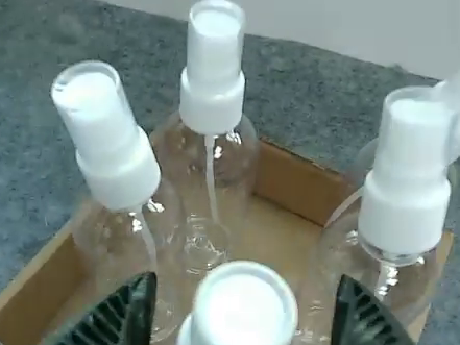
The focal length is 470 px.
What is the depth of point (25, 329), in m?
0.211
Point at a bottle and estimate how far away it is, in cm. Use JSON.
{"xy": [126, 231], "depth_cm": 15.3}
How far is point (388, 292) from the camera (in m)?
0.149
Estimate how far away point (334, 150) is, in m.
0.301
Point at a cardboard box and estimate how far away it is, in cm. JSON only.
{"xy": [298, 193], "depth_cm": 25.7}
